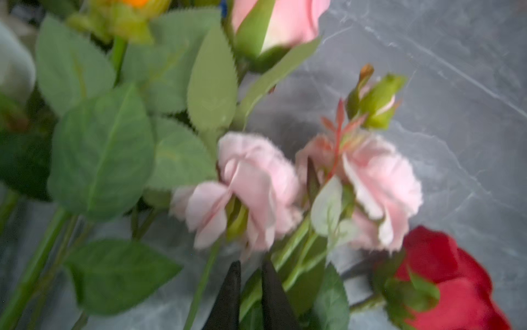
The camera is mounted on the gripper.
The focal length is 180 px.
Q: Starting at the green stem at (195, 303) in the picture, which direction, right or left, leads horizontally to the red rose at (465, 310)?
A: right
B: left
A: A
Q: Bucketing x into two bins where bin 0 is the right half, which does the red rose at (465, 310) fall in, column 0 or column 1?
A: column 0
B: column 1
A: A
